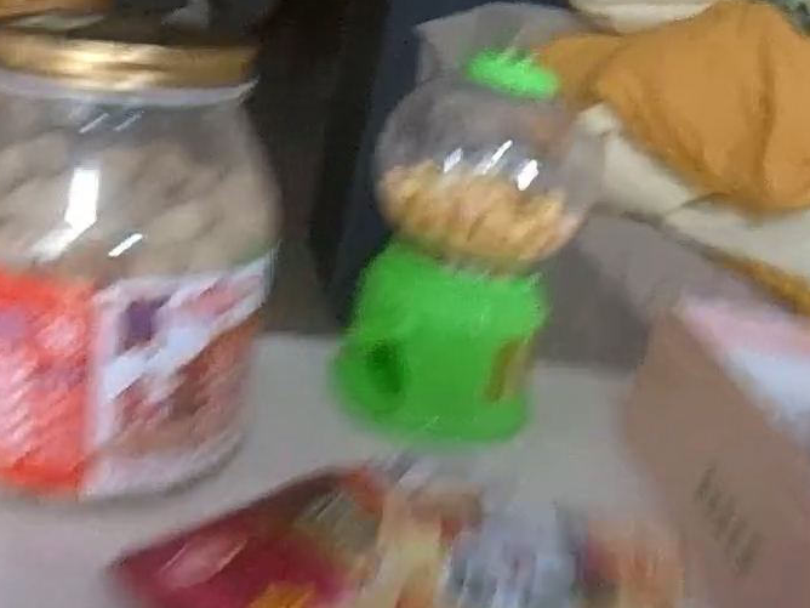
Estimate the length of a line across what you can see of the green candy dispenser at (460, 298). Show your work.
Real size ≈ 15.5 cm
Opposite edges: (432, 442), (509, 52)
Size in the image = √((509 - 432)² + (442 - 52)²) = 398 px
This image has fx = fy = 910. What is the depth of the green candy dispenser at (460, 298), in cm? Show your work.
Distance = focal length · real size / size in the image = 910 · 15.5 / 398 = 35.4 cm
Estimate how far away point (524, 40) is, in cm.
123.1
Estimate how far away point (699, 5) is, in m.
1.094
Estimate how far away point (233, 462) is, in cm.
32.1
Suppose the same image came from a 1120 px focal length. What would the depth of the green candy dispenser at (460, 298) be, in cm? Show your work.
Distance = focal length · real size / size in the image = 1120 · 15.5 / 398 = 43.6 cm
